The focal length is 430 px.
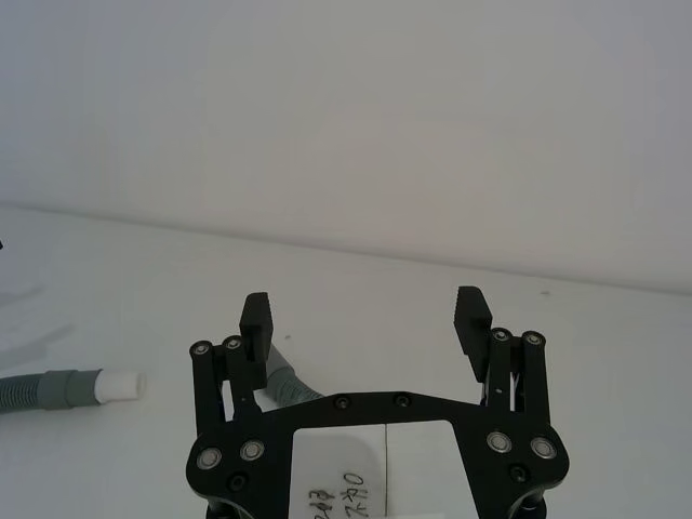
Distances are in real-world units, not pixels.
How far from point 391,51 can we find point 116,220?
0.381 metres

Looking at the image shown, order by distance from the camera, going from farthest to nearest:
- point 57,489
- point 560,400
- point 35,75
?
point 35,75 → point 560,400 → point 57,489

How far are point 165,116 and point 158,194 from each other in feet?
0.312

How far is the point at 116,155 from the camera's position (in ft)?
1.524

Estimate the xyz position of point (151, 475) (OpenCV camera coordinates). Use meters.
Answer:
(-0.126, 0.138, 0.270)

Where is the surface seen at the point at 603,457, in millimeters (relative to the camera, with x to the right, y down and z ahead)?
(177, 137, 291)

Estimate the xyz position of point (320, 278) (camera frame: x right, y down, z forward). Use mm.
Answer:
(-29, 20, 446)

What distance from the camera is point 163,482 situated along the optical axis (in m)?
0.266

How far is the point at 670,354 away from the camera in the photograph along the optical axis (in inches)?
14.75

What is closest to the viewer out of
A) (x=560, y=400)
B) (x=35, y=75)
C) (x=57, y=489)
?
(x=57, y=489)

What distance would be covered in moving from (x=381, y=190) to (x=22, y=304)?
35.8 centimetres

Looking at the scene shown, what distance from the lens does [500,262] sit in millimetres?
453

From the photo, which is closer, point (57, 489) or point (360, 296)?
point (57, 489)

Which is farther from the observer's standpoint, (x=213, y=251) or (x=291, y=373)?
(x=213, y=251)

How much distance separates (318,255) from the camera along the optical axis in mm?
478

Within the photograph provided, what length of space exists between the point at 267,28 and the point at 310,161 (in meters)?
0.125

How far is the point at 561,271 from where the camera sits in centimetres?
44.8

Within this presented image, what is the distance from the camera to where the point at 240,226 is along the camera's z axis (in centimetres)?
49.1

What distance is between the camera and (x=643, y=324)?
40.4 cm

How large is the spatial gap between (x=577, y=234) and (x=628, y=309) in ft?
0.303

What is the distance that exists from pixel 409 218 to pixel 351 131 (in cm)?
10.8

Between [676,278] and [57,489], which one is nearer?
[57,489]

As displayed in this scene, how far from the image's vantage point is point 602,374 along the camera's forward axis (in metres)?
0.353
